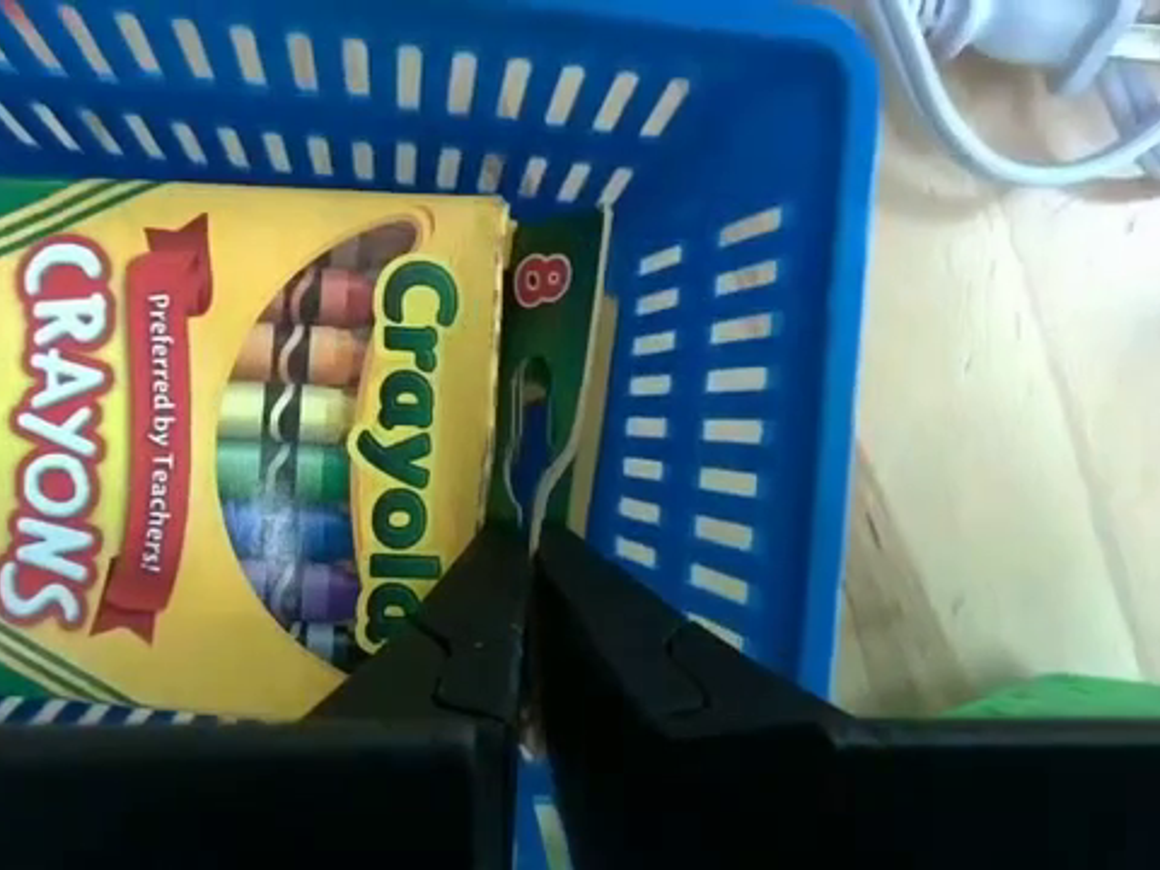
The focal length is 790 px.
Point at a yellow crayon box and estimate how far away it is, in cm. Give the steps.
Location: (138, 491)
Edges: (129, 702), (155, 181)
Span in pixels = √((155 - 129)² + (702 - 181)²) = 522 px
True span ≈ 7.2 cm
Distance from the camera = focal length × true span / span in pixels = 790 × 7.2 / 522 = 10.9 cm
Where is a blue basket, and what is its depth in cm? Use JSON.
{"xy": [692, 119], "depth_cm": 10.4}
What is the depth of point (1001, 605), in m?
0.155
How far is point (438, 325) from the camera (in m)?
0.112
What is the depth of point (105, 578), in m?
0.107
